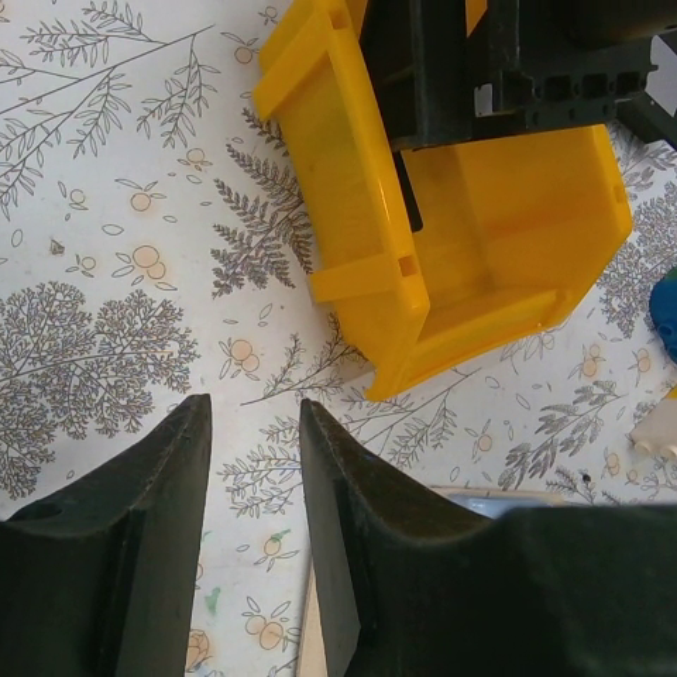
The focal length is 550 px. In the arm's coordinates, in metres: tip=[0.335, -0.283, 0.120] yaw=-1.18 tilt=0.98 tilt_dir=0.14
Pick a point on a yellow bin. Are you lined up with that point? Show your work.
Yellow bin: pixel (526, 215)
Going straight down, the gripper lands at: (173, 396)
Offset right in the picture ~ 0.164 m
Offset up in the picture ~ 0.089 m
Picture right, in the arm's axes = (cos(yaw), sin(yaw)) = (cos(-1.18), sin(-1.18)) = (0.381, -0.925)
Picture up, in the arm's axes = (-sin(yaw), cos(yaw)) = (0.925, 0.381)
Move = offset right * picture right + offset up * picture up = 0.164 * (0.381, -0.925) + 0.089 * (0.925, 0.381) = (0.145, -0.118) m
Goal = tip + move = (0.335, -0.283) + (0.145, -0.118) = (0.480, -0.401) m
Length of the move = sqrt(0.145**2 + (-0.118)**2) = 0.187 m
Lined up (within 0.02 m)? 0.187 >= 0.02, so no
